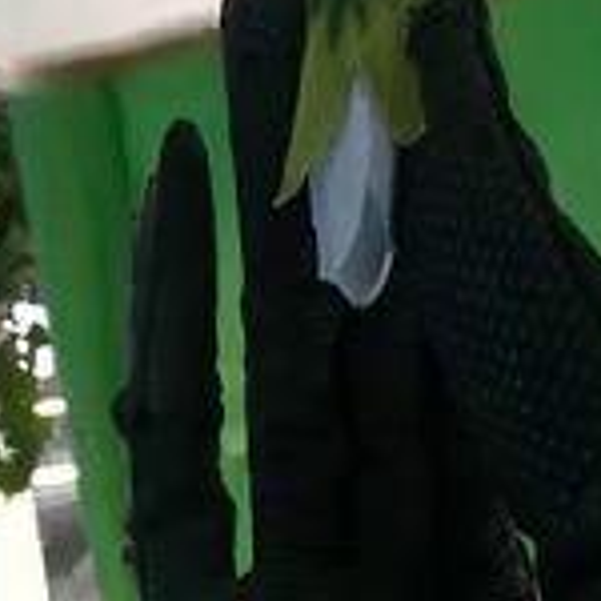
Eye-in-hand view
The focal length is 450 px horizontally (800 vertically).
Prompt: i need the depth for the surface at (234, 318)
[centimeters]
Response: about 120.1 cm

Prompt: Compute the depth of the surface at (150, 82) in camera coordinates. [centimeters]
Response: about 117.8 cm

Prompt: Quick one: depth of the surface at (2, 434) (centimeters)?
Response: about 241.3 cm

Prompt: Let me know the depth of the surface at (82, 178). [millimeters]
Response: about 1145 mm

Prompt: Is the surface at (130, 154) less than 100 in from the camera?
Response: yes

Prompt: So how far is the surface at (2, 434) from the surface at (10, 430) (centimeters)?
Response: about 3.6 cm

